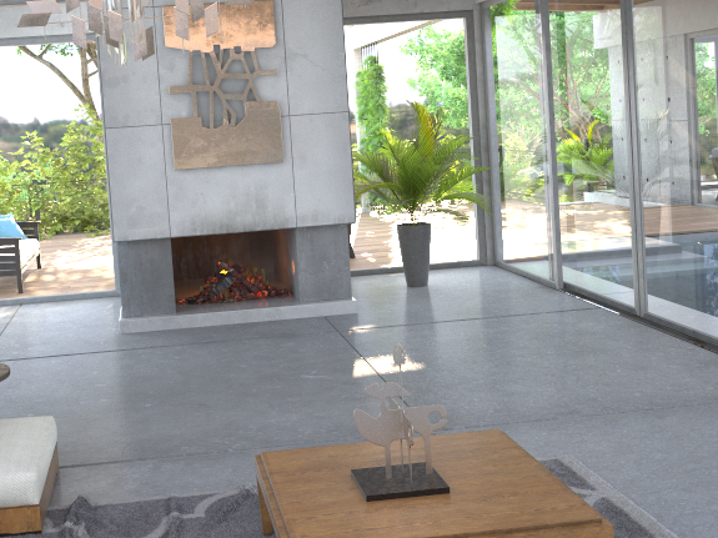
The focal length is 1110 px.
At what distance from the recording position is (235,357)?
800cm

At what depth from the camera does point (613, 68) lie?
28.5 feet

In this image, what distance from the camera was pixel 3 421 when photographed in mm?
5384

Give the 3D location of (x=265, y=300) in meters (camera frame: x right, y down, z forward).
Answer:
(-0.83, 0.27, 9.75)

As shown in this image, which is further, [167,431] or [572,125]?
[572,125]

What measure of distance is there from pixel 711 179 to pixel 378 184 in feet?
11.8

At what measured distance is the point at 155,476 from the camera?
5427 mm

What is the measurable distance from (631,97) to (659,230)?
1028 millimetres

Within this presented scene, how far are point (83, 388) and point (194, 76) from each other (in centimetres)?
294

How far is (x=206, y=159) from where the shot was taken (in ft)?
29.7

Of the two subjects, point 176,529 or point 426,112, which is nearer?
point 176,529

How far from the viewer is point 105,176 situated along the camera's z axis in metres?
11.0

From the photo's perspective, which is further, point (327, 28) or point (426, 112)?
point (426, 112)

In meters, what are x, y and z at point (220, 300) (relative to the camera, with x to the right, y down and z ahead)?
(-1.22, 0.27, 9.69)

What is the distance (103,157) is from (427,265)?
343 centimetres

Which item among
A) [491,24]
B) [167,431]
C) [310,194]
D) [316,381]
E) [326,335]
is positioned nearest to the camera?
[167,431]

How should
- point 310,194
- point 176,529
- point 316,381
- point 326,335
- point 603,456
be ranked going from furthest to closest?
1. point 310,194
2. point 326,335
3. point 316,381
4. point 603,456
5. point 176,529

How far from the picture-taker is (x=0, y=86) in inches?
422

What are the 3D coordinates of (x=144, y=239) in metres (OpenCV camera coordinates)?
(-1.78, -0.24, 9.07)

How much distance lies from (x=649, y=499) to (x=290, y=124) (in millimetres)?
5167

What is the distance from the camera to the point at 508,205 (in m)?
11.2

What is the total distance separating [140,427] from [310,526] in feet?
9.13

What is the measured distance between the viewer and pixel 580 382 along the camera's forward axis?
22.4 ft
